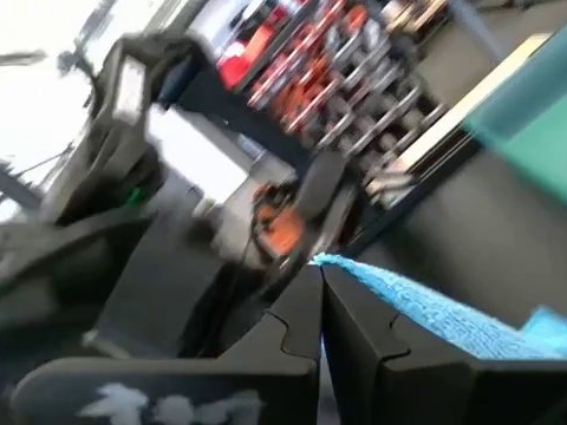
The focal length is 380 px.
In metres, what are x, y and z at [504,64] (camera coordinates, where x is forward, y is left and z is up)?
(0.642, -0.373, 0.250)

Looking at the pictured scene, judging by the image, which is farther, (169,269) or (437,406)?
(169,269)

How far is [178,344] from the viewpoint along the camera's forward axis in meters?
0.140

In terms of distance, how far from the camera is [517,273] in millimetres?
358

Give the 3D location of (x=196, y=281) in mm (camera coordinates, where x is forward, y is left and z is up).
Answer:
(144, 33, -26)

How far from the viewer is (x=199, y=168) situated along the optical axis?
481.6cm

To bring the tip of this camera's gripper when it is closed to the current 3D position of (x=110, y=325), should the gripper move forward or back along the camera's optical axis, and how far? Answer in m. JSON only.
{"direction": "forward", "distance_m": 0.032}

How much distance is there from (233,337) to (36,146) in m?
4.023

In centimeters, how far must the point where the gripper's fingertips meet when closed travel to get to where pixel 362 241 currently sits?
51.9

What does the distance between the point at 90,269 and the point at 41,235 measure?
3.0cm

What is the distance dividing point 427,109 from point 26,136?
3.349 metres

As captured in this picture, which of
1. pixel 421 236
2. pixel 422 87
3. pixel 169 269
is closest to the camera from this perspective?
pixel 169 269

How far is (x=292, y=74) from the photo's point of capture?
2.166 metres

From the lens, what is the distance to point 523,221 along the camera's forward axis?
0.395 m

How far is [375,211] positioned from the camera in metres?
0.616

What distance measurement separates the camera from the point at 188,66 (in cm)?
44.2

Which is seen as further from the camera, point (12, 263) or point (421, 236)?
point (421, 236)

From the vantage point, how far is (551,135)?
0.447m

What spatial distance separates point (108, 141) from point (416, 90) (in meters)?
2.137

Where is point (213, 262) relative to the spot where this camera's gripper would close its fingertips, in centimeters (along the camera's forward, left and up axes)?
(3.9, 3.7, 0.0)

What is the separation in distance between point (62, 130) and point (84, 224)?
3.983m

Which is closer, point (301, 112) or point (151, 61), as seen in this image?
point (151, 61)

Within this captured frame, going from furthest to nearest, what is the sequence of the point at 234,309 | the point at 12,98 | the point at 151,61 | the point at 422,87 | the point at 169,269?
the point at 12,98
the point at 422,87
the point at 151,61
the point at 234,309
the point at 169,269

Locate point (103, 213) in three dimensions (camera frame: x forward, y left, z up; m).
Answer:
(0.211, 0.100, 0.000)

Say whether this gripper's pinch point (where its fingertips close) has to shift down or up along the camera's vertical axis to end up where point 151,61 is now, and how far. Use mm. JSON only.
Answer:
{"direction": "up", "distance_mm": 175}

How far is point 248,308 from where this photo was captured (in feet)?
0.591

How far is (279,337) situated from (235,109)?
46.0 cm
